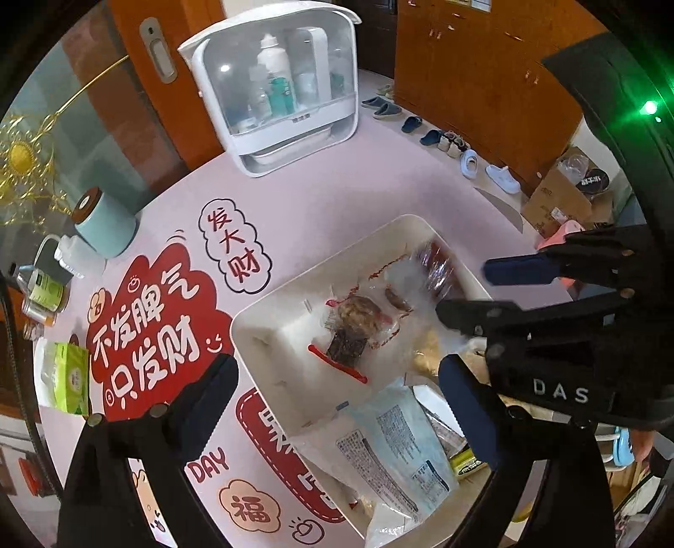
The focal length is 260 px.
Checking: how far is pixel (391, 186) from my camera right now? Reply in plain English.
Depth: 0.414 meters.

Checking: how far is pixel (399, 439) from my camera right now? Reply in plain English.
Depth: 0.195 meters.

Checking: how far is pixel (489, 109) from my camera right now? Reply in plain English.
Depth: 1.138 meters.

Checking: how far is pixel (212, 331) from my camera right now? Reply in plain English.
Depth: 0.330 meters.

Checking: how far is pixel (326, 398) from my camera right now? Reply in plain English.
Depth: 0.287 meters.

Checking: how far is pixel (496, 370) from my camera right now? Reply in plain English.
Depth: 0.076 meters.

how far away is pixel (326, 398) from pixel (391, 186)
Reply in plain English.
approx 0.345 meters

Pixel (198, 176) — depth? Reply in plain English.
About 0.465 meters.

